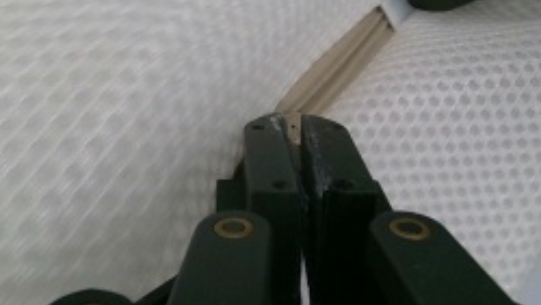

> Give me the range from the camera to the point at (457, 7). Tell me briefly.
Close to 15.5 cm.
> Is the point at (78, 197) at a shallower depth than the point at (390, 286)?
no
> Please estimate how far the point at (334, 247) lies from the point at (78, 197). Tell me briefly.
That's roughly 4.7 cm.
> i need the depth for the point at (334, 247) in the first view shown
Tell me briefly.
It's 7.7 cm away.
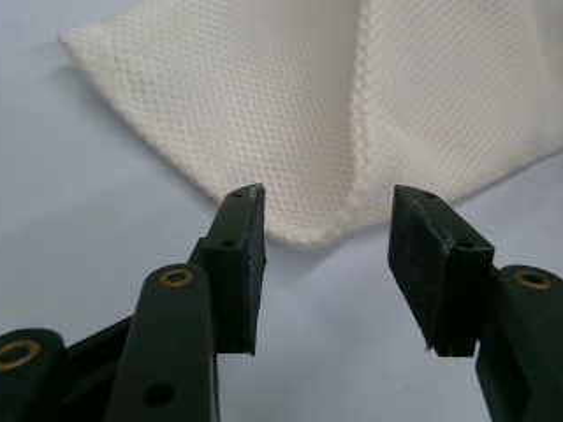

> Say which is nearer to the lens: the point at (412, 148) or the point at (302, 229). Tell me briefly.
Should be the point at (302, 229).
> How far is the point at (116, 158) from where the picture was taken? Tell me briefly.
The camera is 15.9 cm from the point at (116, 158).
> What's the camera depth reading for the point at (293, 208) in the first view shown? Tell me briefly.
7.7 cm from the camera.
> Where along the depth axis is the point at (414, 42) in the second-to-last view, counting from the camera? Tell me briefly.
Estimated at 14.5 cm.
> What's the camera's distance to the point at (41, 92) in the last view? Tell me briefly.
I'd estimate 15.9 cm.
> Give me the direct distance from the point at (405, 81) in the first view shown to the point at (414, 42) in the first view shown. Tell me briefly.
About 2.5 cm.
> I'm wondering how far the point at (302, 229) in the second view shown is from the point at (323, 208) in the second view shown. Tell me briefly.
Around 1.6 cm, point to point.
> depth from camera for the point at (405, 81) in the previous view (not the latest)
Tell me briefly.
It's roughly 12.6 cm from the lens.
